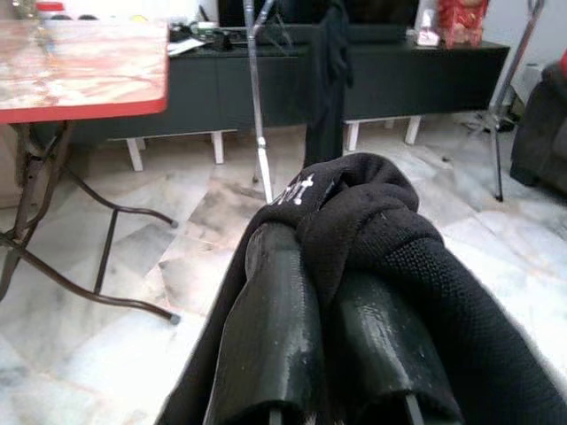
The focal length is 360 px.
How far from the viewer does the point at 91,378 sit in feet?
2.981

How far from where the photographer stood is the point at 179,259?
1.268 meters

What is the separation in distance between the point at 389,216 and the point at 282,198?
4.0cm

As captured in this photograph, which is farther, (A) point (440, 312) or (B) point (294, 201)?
(B) point (294, 201)

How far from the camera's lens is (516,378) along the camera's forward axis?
0.209ft

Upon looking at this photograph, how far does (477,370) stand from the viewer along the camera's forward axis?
64mm

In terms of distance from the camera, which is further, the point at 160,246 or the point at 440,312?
the point at 160,246

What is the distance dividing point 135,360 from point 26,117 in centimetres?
69.9

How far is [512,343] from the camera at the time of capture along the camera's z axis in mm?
64

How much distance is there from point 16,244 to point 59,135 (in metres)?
0.313

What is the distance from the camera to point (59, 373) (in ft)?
3.007

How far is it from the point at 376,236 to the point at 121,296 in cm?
121.8

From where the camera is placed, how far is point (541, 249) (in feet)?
4.476

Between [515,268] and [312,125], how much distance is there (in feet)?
2.925

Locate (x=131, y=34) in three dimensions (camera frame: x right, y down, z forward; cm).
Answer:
(-39.0, -44.3, 89.0)

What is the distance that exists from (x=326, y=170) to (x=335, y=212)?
3.8 cm

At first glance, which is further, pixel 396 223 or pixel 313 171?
pixel 313 171

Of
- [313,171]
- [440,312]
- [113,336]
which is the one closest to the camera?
[440,312]

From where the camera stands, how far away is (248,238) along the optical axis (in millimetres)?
102

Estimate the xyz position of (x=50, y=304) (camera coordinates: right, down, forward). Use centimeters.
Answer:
(-72.7, 28.5, 109.2)

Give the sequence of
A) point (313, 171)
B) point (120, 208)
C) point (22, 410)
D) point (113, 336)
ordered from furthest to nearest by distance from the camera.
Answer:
point (120, 208)
point (113, 336)
point (22, 410)
point (313, 171)

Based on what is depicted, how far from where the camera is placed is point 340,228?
6.7cm

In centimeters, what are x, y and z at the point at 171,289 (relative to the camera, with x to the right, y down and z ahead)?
(-37.4, 25.1, 115.6)
